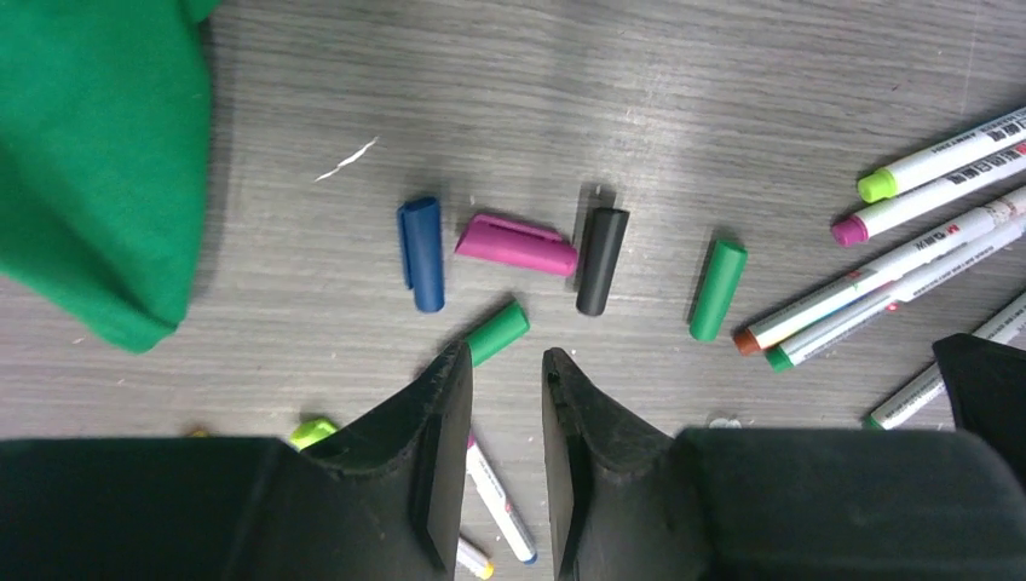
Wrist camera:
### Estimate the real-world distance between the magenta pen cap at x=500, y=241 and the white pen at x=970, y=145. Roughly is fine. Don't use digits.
Sixteen centimetres

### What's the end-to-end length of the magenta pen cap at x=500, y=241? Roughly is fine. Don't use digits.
Four centimetres

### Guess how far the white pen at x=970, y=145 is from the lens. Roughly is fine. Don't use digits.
Seventeen centimetres

